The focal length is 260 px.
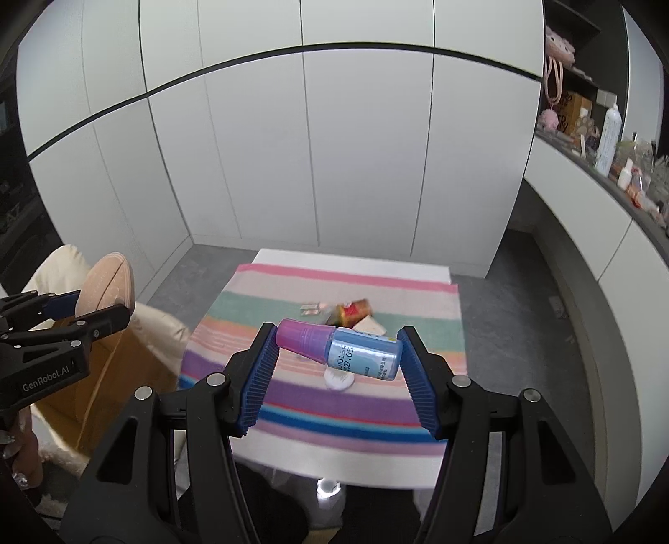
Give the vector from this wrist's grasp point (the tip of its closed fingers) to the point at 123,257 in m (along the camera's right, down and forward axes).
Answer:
(-0.170, -0.042, 0.024)

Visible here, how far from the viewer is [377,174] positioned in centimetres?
99.4

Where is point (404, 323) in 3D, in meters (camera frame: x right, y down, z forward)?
(0.151, 0.127, 0.539)

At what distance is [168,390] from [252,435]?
9.28 inches

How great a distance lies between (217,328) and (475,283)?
1200 millimetres

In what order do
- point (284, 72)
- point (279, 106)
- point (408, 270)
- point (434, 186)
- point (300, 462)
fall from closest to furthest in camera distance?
point (300, 462), point (408, 270), point (284, 72), point (279, 106), point (434, 186)

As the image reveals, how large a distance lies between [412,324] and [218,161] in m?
1.122

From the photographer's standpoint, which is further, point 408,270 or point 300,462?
point 408,270

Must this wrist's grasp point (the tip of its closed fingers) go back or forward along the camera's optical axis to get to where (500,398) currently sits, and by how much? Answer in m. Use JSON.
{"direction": "back", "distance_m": 0.068}

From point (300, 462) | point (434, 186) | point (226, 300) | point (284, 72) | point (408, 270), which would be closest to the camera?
point (300, 462)

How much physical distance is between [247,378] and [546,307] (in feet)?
4.998

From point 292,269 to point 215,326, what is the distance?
0.819 ft

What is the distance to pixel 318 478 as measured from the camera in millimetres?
313

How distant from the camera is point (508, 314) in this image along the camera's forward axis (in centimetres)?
103.9

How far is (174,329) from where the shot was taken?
0.476 metres

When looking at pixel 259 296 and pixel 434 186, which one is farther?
pixel 434 186

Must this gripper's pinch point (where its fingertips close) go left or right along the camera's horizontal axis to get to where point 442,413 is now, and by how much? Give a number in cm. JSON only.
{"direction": "right", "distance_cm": 2.9}

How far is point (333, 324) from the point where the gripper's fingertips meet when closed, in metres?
0.395

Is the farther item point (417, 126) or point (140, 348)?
point (417, 126)

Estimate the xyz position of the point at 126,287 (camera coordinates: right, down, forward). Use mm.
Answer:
(-155, 16, 144)

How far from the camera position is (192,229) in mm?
1456

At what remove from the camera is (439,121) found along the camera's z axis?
782 mm

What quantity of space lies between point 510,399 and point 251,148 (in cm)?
119.1

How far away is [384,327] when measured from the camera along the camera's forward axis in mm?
535

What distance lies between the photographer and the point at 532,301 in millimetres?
1077

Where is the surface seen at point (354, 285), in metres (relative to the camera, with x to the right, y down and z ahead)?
(0.047, 0.050, 0.628)

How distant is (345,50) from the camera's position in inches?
26.46
